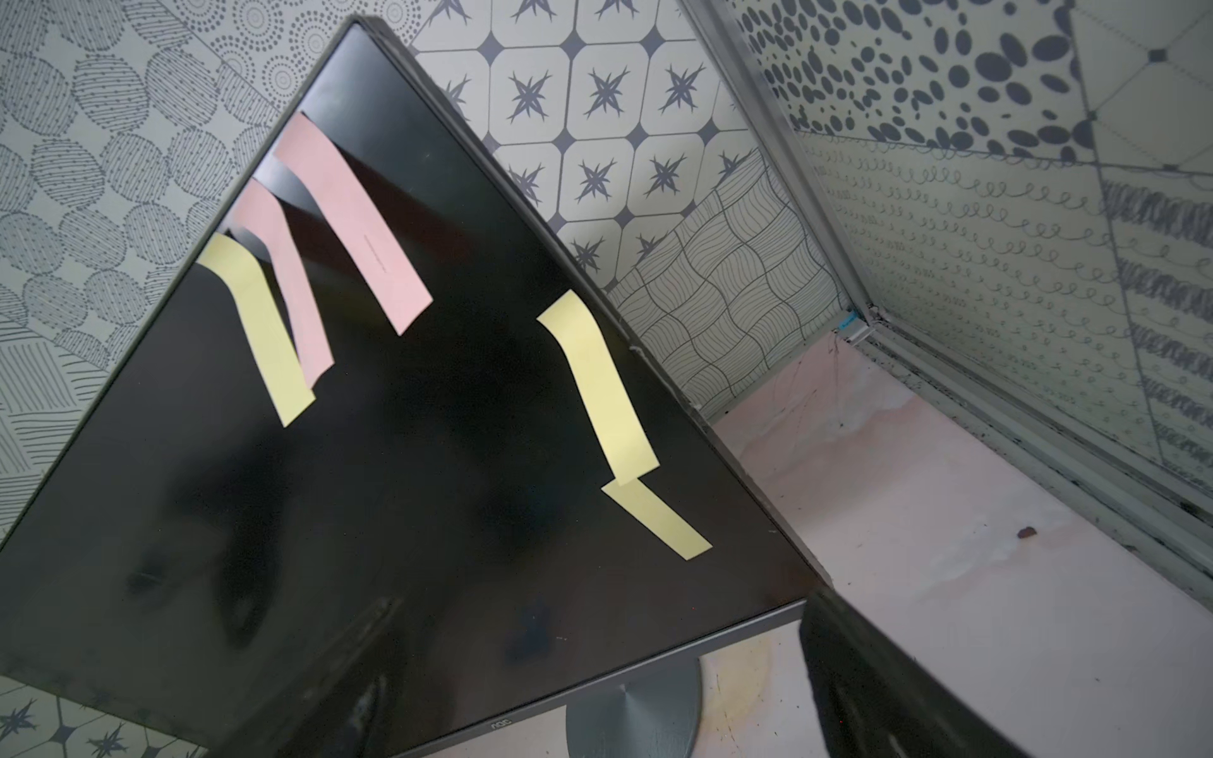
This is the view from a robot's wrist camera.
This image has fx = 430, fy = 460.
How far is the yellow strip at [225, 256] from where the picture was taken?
16.7 cm.

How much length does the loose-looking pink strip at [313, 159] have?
7.5 cm.

